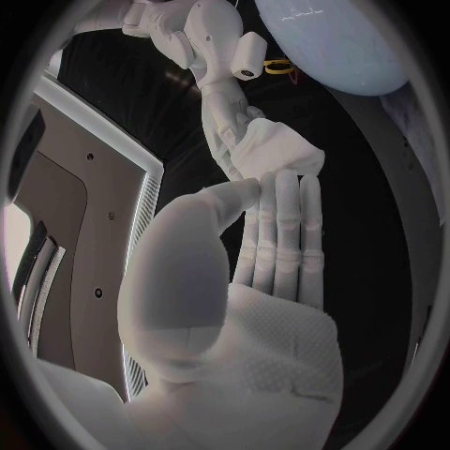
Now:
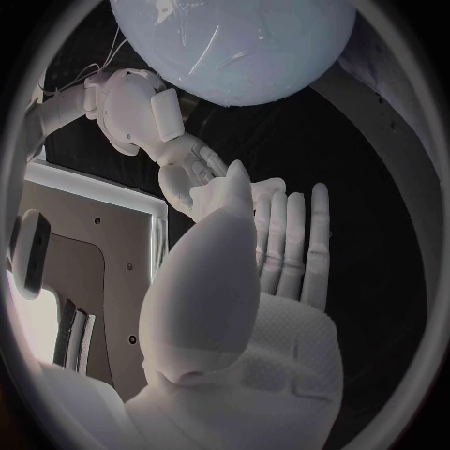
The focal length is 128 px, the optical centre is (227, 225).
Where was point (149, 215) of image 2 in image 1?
[144, 171]
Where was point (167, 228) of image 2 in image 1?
[158, 191]
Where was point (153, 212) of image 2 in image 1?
[148, 170]
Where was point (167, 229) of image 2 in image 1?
[158, 192]
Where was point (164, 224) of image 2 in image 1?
[156, 187]
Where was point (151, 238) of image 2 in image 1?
[140, 195]
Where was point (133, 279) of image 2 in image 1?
[112, 231]
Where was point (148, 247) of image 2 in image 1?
[135, 203]
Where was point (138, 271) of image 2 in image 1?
[119, 224]
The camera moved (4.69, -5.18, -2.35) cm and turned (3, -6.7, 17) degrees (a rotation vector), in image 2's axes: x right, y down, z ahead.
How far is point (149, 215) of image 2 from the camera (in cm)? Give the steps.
Match in image 1: (144, 171)
Lens distortion: too large to triangulate
Depth by eye ≈ 142.7 cm
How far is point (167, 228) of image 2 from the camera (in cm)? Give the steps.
Match in image 1: (158, 191)
Lens distortion: too large to triangulate
Depth by eye ≈ 155.4 cm
